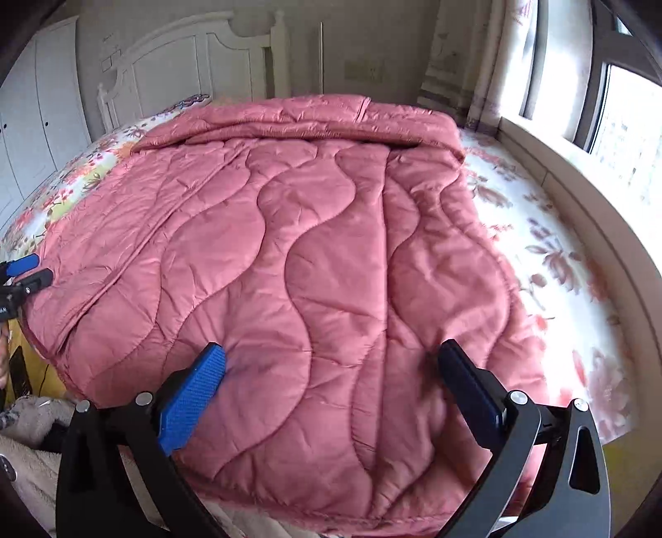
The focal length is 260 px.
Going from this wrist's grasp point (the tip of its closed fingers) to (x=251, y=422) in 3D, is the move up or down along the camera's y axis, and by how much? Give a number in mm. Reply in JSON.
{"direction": "down", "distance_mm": 24}

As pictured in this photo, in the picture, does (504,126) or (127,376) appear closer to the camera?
(127,376)

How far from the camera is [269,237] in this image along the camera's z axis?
16.0cm

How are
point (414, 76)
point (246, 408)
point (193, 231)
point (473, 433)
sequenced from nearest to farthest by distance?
point (473, 433) → point (246, 408) → point (193, 231) → point (414, 76)

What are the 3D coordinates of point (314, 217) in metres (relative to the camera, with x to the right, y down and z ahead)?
(-0.012, -0.039, 0.174)

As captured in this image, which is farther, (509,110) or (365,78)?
(365,78)

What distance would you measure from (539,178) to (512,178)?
0.263 ft

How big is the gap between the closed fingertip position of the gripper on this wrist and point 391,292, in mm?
41

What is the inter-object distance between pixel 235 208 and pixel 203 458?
0.167 meters

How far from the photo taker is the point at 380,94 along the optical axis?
3.046ft

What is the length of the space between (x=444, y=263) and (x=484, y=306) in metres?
0.036

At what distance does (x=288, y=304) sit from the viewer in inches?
5.00

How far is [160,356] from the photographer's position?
104 millimetres

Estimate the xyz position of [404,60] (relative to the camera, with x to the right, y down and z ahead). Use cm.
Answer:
(30.9, -91.8, 78.1)

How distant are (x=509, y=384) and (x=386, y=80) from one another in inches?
47.44

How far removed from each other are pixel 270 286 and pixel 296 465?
90 millimetres

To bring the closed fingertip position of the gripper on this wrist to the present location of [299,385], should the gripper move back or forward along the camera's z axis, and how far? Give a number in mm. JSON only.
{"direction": "back", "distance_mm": 29}

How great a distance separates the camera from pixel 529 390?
89 mm

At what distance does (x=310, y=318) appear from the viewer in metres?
0.122

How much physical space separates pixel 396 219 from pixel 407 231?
1.5cm

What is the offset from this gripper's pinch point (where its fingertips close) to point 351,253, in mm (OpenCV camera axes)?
(10, -49, 21)

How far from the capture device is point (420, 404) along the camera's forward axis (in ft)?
0.309

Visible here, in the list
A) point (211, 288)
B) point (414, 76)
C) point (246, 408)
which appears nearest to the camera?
point (246, 408)

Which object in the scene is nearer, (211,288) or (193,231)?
(211,288)

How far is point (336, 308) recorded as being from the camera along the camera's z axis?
0.125 meters

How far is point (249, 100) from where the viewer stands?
1.003 m

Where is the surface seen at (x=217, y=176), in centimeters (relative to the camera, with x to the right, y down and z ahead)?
(-11.5, -9.7, 22.4)
